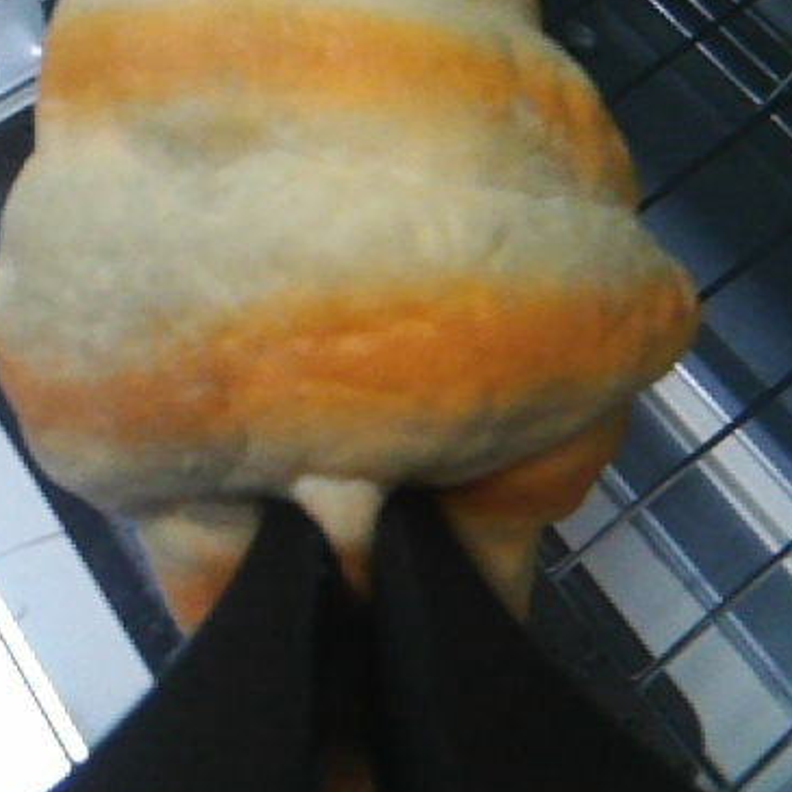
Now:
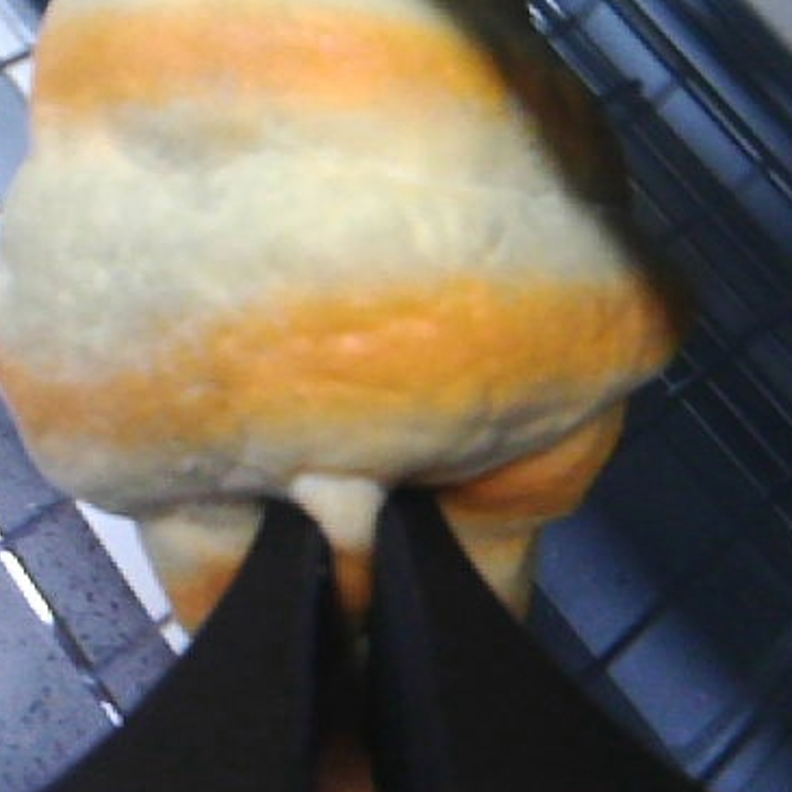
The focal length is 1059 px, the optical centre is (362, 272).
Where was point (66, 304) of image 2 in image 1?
moved
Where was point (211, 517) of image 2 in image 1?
moved
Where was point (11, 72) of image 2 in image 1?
hidden
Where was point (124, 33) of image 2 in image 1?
moved
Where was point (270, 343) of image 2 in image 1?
moved
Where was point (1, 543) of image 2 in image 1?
hidden
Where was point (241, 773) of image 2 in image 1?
on the gripper
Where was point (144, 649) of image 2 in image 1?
hidden
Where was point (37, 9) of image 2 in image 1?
out of view
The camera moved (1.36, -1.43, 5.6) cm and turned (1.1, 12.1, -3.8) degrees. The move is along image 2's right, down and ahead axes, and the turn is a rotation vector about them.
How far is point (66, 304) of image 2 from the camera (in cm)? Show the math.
In image 1: it moved, so can't triangulate
Depth by eye ≈ 10.9 cm
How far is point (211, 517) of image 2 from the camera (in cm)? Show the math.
In image 1: it moved, so can't triangulate
Depth by eye ≈ 11.4 cm
